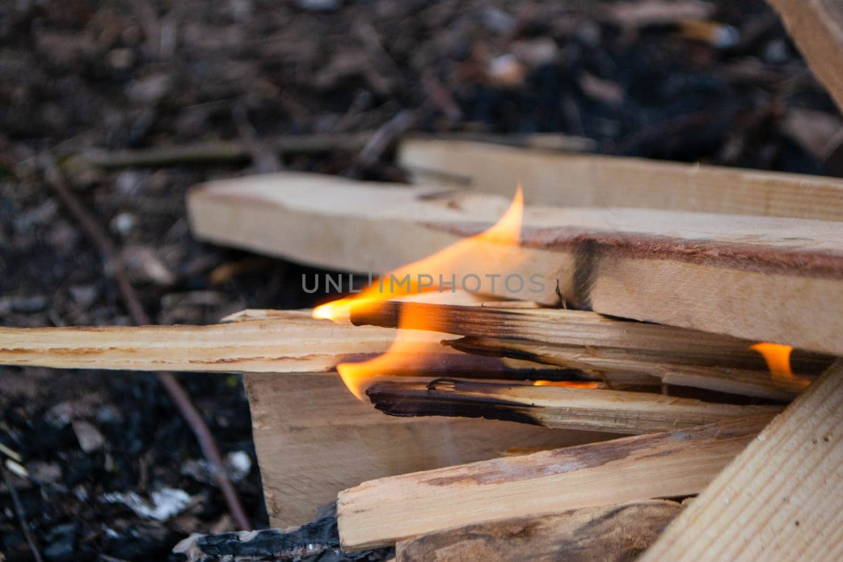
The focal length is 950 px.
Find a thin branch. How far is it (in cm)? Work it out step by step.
Position in the image: (145, 319)
Endpoints: (46, 153), (248, 529)
Span in the image = √((248 - 46)² + (529 - 153)²) = 427 px
True span ≈ 24.7 cm
Depth = focal length · true span / span in the image = 950 · 24.7 / 427 = 55.0 cm
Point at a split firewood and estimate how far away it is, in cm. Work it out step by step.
Position in the image: (581, 334)
Endpoints: (352, 307), (828, 362)
Span in the image = √((828 - 352)² + (362 - 307)²) = 479 px
True span ≈ 17.8 cm
Depth = focal length · true span / span in the image = 950 · 17.8 / 479 = 35.3 cm
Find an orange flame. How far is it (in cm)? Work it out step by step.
Position in the image: (431, 273)
Endpoints: (336, 369), (522, 209)
Span in the image = √((522 - 336)² + (369 - 209)²) = 245 px
True span ≈ 10.5 cm
Depth = focal length · true span / span in the image = 950 · 10.5 / 245 = 40.7 cm
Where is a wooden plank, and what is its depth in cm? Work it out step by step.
Position in the image: (539, 484)
Endpoints: (341, 521), (769, 420)
Span in the image = √((769 - 341)² + (521 - 420)²) = 440 px
True span ≈ 15.4 cm
Depth = focal length · true span / span in the image = 950 · 15.4 / 440 = 33.2 cm
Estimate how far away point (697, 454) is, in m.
0.337
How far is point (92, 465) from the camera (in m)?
0.423
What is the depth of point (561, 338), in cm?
35.6
